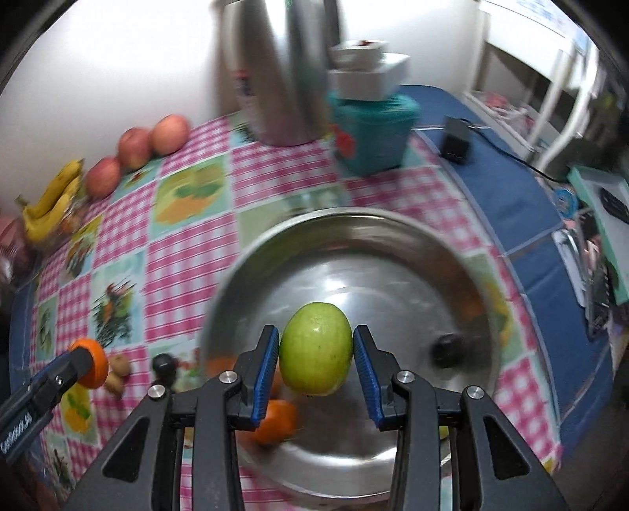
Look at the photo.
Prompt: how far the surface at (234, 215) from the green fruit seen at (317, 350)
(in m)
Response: 0.191

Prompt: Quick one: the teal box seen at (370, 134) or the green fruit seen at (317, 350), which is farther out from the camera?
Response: teal box

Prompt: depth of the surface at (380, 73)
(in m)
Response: 0.147

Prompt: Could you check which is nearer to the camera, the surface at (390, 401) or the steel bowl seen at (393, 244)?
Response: surface at (390, 401)

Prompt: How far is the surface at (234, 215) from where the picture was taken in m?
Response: 0.248

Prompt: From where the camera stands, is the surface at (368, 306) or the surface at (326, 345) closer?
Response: surface at (326, 345)

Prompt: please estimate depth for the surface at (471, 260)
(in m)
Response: 0.204

